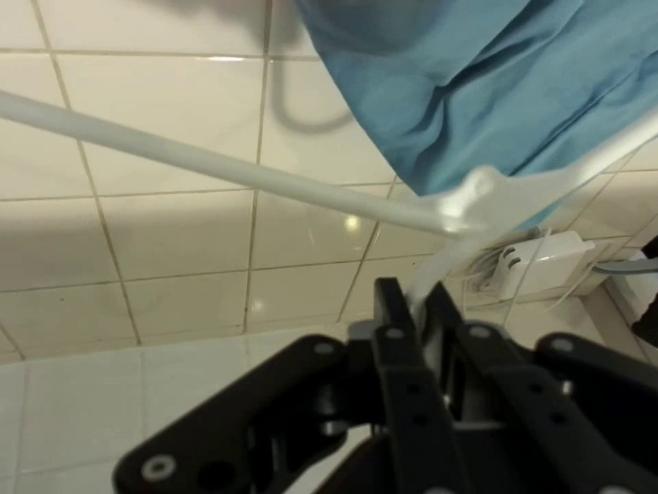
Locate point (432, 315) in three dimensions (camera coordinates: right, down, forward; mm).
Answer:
(30, 20, 146)

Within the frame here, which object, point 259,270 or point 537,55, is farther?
point 259,270

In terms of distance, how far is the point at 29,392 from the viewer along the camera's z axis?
20.33 inches

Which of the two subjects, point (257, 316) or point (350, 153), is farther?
point (257, 316)

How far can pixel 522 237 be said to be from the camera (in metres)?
0.54

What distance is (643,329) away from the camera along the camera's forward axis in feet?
2.07

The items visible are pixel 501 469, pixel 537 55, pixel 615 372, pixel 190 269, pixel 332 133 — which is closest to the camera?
pixel 501 469

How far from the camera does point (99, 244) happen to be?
15.66 inches

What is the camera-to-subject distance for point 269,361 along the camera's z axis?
115 mm

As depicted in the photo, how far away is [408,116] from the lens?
26.5 cm

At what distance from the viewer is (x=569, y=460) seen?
7.7cm

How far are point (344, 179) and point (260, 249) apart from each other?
10.5cm

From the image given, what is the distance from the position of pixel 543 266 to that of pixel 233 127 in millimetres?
377

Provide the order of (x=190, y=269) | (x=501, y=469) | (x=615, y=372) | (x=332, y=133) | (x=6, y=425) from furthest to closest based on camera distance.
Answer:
(x=6, y=425) > (x=190, y=269) > (x=332, y=133) > (x=615, y=372) > (x=501, y=469)

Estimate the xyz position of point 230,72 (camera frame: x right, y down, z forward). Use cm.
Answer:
(-5.7, -10.1, 29.2)

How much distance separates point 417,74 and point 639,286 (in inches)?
23.37

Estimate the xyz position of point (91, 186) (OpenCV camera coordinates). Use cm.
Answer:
(-16.4, -4.1, 34.5)

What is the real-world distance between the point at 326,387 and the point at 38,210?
1.051 ft

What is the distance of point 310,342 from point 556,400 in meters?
0.05

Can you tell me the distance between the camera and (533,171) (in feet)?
0.91

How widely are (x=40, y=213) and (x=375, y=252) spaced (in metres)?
0.29

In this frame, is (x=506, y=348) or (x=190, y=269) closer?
(x=506, y=348)

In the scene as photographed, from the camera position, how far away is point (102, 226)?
0.38 m
